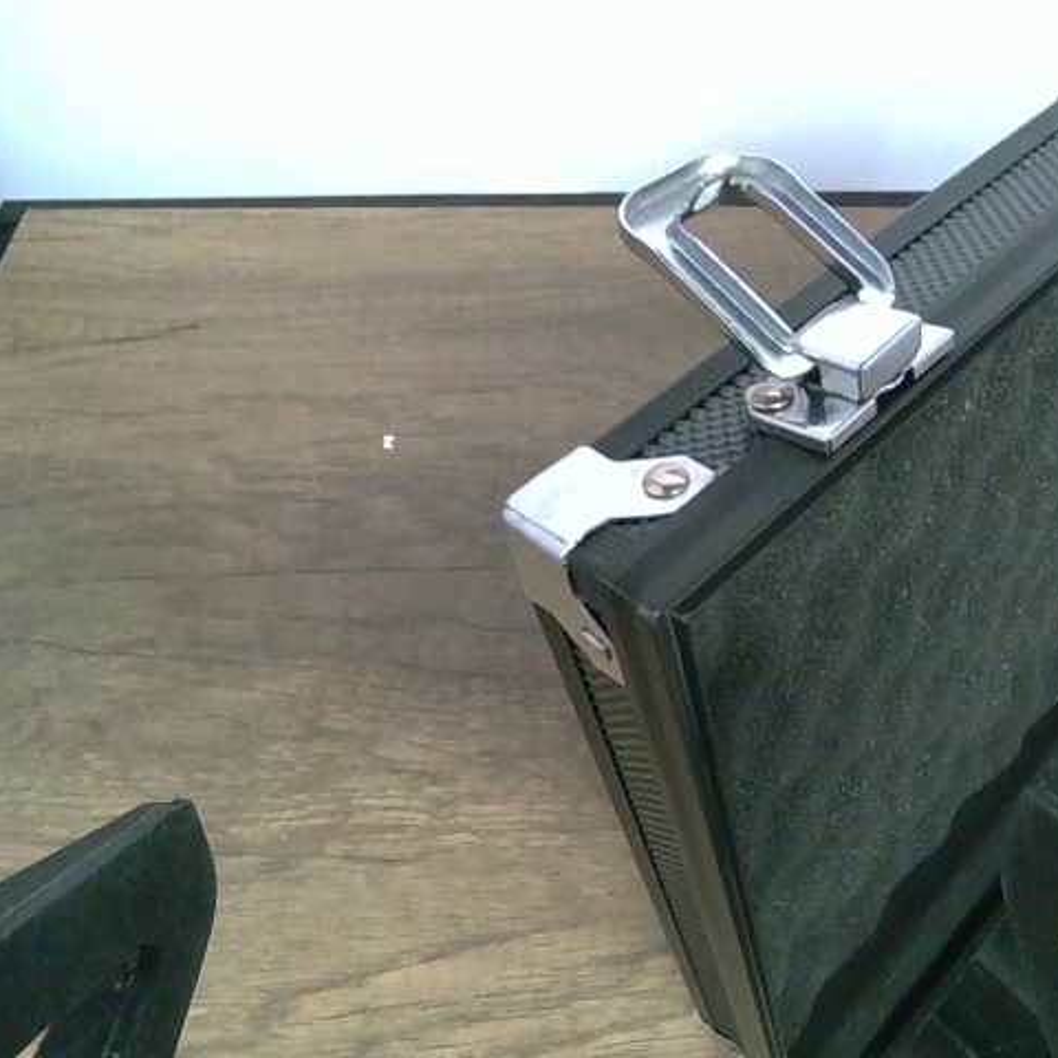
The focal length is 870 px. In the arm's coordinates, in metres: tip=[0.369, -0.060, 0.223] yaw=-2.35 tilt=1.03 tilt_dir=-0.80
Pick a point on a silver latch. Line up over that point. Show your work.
Silver latch: at (807, 331)
Spot straight below the gripper: (593, 1019)
Offset right in the picture ≈ 0.024 m
Offset up in the picture ≈ 0.054 m
Picture right, in the arm's axes = (cos(yaw), sin(yaw)) = (cos(-2.35), sin(-2.35)) = (-0.703, -0.711)
Picture up, in the arm's axes = (-sin(yaw), cos(yaw)) = (0.711, -0.703)
Move = offset right * picture right + offset up * picture up = 0.024 * (-0.703, -0.711) + 0.054 * (0.711, -0.703) = (0.022, -0.055) m
Target = tip + move = (0.369, -0.060) + (0.022, -0.055) = (0.391, -0.115) m
Length of the move = sqrt(0.022^2 + (-0.055)^2) = 0.059 m
Lined up already (within 0.02 m)? 0.059 >= 0.02, so no
